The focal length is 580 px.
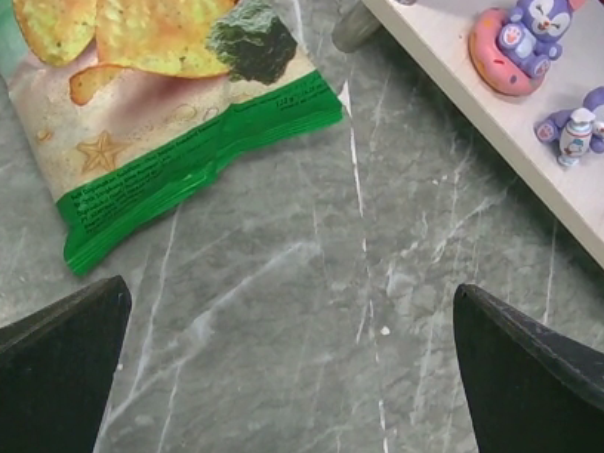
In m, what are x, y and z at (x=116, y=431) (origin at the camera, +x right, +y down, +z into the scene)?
(-0.091, 0.101, 0.285)

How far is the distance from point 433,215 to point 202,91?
0.21m

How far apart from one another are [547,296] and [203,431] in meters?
0.29

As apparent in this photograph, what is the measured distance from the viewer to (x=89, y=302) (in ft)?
0.42

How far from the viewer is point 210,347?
1.042 ft

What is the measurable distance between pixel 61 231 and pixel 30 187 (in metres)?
0.03

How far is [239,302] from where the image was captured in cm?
33.1

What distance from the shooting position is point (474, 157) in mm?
451

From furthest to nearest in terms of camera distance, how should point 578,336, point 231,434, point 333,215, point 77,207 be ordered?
1. point 578,336
2. point 333,215
3. point 231,434
4. point 77,207

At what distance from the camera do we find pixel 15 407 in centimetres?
9.5

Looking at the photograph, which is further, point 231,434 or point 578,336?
point 578,336

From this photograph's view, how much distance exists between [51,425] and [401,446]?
28.9 cm

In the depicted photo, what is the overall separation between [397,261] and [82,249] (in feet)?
0.67

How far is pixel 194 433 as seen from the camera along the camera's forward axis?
11.89 inches

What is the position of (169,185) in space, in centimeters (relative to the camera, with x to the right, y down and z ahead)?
(-6.8, -2.1, 30.1)

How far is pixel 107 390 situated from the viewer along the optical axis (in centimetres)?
13.9

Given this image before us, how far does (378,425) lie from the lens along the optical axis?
35.2cm

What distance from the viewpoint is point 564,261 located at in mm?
470

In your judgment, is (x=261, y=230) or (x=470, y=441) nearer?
(x=261, y=230)

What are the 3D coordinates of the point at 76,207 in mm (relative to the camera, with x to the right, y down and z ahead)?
(-103, -8, 265)

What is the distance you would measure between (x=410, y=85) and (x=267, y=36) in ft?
0.56

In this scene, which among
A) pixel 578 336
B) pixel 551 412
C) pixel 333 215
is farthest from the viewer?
pixel 578 336

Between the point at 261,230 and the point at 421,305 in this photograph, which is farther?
the point at 421,305
